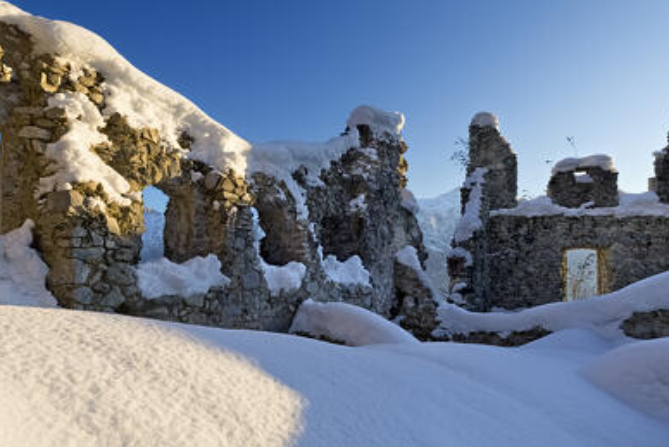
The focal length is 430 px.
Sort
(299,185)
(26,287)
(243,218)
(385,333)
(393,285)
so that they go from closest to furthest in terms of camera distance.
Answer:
(26,287) < (385,333) < (243,218) < (299,185) < (393,285)

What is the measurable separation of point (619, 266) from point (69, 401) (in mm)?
12197

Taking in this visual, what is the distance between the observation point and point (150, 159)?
187 inches

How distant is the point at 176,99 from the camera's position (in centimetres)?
534

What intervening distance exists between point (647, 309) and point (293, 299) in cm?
440

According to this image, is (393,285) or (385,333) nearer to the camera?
(385,333)

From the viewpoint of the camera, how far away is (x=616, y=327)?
5245 millimetres

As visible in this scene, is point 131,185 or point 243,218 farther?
point 243,218

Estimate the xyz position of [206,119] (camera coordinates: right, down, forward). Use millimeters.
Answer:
(-1692, -1321, 5550)

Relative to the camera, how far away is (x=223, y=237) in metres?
5.35

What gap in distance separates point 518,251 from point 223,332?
10205 mm

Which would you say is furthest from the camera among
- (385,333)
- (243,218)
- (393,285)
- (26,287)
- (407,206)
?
(407,206)

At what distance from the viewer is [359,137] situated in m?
8.28

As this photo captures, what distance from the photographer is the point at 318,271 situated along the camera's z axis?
667 centimetres

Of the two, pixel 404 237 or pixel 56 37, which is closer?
pixel 56 37

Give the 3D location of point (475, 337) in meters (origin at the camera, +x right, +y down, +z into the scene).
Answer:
(2.14, 1.78, 6.60)

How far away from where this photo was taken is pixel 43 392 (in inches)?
45.0

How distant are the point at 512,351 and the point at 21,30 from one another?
18.2 feet

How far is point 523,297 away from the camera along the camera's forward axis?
1087cm

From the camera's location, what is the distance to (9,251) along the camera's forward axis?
12.4ft

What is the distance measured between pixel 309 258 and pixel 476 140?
7.96 metres

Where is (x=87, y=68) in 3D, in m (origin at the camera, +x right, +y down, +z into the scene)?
(-2.62, -1.62, 4.47)

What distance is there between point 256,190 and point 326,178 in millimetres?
1785
